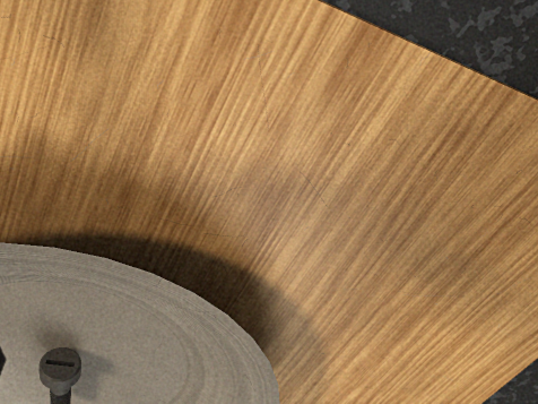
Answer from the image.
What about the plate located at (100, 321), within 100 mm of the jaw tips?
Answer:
no
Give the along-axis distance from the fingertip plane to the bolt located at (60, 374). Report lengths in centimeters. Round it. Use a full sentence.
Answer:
The along-axis distance from the fingertips to the bolt located at (60, 374) works out to 7 cm.
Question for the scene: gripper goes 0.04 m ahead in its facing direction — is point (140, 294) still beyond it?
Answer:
yes
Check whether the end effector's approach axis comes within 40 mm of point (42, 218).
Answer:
no
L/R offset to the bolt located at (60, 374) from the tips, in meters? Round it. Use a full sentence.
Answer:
Relative to the jaws, the side-to-side position of the bolt located at (60, 374) is 0.08 m left.
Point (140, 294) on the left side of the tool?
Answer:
yes
